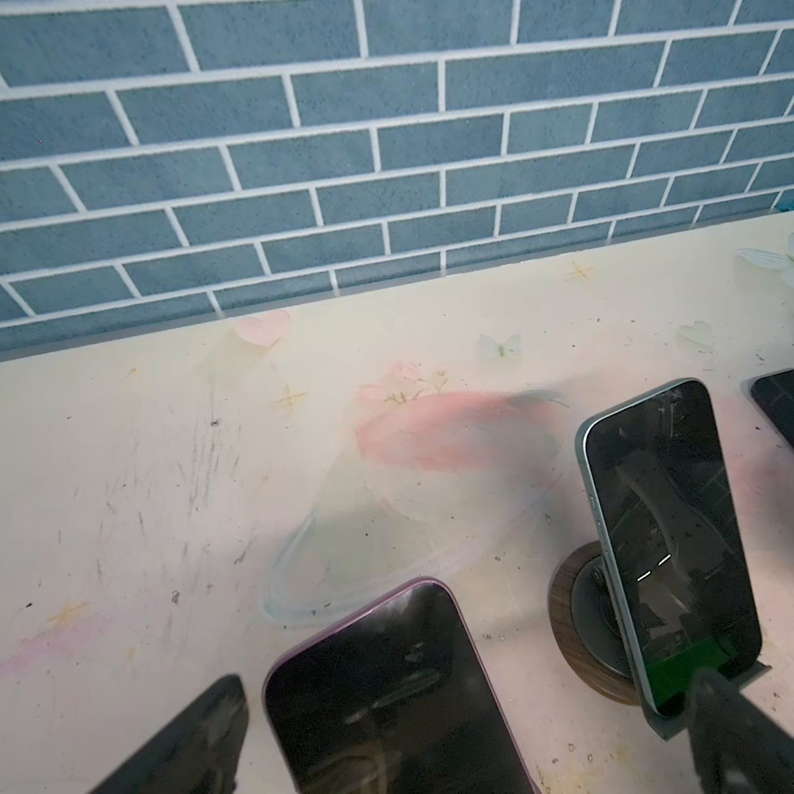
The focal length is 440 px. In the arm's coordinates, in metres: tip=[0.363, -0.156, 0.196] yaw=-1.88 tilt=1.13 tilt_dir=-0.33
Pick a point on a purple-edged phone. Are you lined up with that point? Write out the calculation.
Purple-edged phone: at (380, 704)
Spot straight below the gripper: (451, 739)
Offset right in the image ≈ -0.025 m
Offset up in the image ≈ 0.009 m
Image right, in the arm's axes = (cos(yaw), sin(yaw)) = (cos(-1.88), sin(-1.88)) = (-0.304, -0.953)
Image up, in the arm's axes = (-sin(yaw), cos(yaw)) = (0.953, -0.304)
Move = offset right * image right + offset up * image up = -0.025 * (-0.304, -0.953) + 0.009 * (0.953, -0.304) = (0.016, 0.021) m
Goal = tip + move = (0.363, -0.156) + (0.016, 0.021) = (0.379, -0.135) m
Length of the move = sqrt(0.016^2 + 0.021^2) = 0.026 m
Lined up (within 0.02 m)? 0.026 >= 0.02, so no
